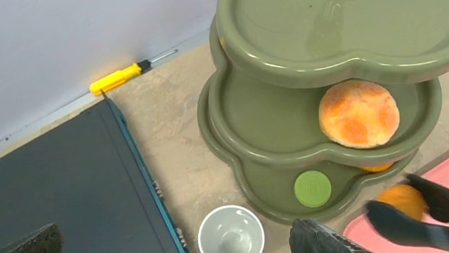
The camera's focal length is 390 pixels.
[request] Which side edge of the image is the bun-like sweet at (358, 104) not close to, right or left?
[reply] left
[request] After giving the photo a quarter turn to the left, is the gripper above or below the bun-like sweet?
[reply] below
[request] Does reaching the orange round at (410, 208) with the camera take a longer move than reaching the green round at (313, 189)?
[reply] no
